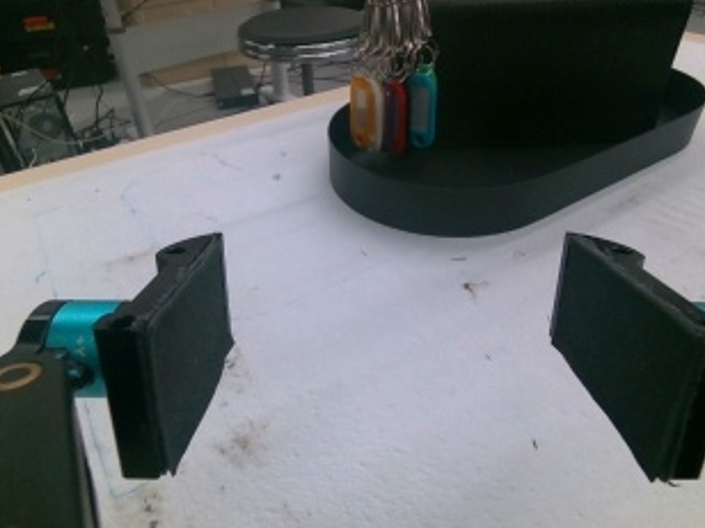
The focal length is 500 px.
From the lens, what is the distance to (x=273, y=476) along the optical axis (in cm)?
17.0

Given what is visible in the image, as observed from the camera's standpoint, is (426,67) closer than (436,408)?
No

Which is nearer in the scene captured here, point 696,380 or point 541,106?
point 696,380

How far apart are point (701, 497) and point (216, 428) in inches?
6.53

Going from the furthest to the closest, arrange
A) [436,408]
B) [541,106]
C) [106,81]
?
[106,81]
[541,106]
[436,408]

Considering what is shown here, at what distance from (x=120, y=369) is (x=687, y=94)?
0.440m

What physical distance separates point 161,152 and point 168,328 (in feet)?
1.083

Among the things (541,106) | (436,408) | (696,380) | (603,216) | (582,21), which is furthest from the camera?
(541,106)

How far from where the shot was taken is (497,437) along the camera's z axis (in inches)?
7.03

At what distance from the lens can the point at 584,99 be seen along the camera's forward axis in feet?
1.111

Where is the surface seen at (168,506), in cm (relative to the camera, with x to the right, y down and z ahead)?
(-6.1, 8.0, 16.3)

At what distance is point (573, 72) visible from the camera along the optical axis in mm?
328

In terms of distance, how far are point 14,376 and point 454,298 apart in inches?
7.67

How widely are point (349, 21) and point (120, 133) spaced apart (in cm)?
111.3

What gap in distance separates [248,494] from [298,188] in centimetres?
19.9

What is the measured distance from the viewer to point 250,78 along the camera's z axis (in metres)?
2.229

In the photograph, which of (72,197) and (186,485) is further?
(72,197)

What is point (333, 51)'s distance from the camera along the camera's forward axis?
1.076 metres

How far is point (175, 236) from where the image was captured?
0.931 feet

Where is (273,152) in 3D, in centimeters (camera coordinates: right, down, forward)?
(-5.8, -8.2, 36.2)

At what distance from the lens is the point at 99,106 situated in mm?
2116

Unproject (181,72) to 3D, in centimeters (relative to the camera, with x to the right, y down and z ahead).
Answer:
(-81.3, -91.7, 234.6)

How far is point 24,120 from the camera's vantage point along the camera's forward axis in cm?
136.0
